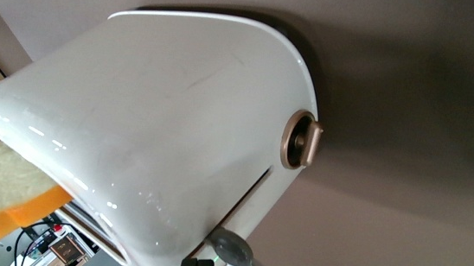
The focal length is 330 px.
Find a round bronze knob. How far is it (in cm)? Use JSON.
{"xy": [300, 141], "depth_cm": 21.1}
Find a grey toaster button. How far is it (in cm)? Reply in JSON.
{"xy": [231, 249], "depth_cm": 16.2}
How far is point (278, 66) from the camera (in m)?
0.196
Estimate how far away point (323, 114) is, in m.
0.244
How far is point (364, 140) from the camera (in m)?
0.236
